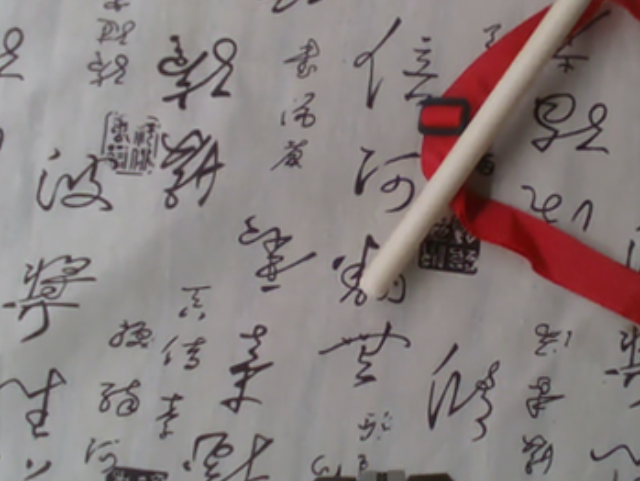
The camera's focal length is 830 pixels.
please estimate depth for the spot at (413, 103)
Roughly is fine. 434mm
Estimate the real-world distance between the spot at (371, 248) and the spot at (4, 226). Roughly is fine. 184mm
Tell me the distance from the viewpoint to the spot at (301, 294). Roughly is fine. 425mm
Estimate how far the spot at (98, 94) lies from the spot at (301, 294) in the physical scene. Roughly is fine. 146mm
